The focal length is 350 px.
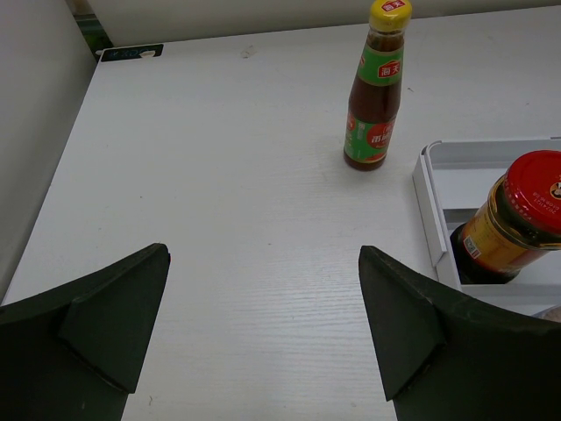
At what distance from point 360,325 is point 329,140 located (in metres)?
0.239

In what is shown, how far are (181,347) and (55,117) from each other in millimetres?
434

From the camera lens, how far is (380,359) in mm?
119

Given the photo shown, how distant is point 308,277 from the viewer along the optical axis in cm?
36.5

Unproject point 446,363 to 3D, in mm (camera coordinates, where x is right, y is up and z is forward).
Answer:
(37, -32, 73)

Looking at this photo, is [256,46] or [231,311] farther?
[256,46]

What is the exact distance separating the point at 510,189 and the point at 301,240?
20.7 centimetres

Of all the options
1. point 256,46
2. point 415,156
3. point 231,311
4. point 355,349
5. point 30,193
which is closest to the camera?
point 355,349

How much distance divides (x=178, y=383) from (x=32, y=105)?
0.448m

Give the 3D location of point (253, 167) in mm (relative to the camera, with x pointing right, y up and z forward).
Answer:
(-26, 61, 447)

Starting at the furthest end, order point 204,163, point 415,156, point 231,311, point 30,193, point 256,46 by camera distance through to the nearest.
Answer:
point 256,46, point 30,193, point 204,163, point 415,156, point 231,311

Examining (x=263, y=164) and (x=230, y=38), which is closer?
(x=263, y=164)

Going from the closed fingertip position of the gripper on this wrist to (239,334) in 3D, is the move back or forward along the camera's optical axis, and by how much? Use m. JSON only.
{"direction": "forward", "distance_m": 0.193}

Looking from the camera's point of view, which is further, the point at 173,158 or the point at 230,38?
the point at 230,38

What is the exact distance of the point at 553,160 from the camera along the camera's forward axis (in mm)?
240

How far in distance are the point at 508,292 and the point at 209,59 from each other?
0.531 m

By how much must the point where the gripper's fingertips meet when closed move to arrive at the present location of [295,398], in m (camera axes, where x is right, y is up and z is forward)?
(0.025, -0.150, 0.159)

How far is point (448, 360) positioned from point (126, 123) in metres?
0.537

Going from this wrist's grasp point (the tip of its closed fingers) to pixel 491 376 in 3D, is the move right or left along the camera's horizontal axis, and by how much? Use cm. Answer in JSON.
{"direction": "right", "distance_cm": 4.2}

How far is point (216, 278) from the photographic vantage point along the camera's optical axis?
1.229 ft

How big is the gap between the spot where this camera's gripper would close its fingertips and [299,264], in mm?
230

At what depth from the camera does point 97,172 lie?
1.544 feet

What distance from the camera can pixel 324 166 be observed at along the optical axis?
1.429 ft

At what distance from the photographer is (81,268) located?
0.398m

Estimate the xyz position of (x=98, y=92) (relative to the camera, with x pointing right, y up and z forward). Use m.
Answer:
(-0.287, 0.198, 0.558)

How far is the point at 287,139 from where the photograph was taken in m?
0.465

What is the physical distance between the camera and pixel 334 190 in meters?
0.416
